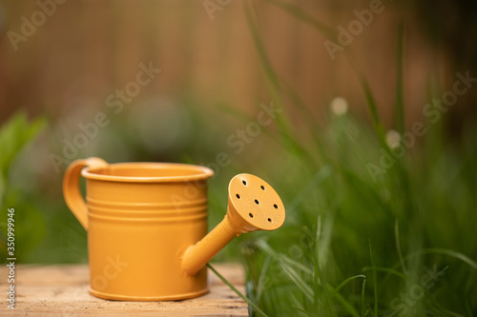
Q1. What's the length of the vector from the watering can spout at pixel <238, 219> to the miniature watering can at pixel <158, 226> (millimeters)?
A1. 52 mm

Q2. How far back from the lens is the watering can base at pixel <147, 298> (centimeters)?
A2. 46.8 cm

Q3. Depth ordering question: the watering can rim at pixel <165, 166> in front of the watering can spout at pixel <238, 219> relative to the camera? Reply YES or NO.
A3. NO

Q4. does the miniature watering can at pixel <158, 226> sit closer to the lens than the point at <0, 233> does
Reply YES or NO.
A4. YES

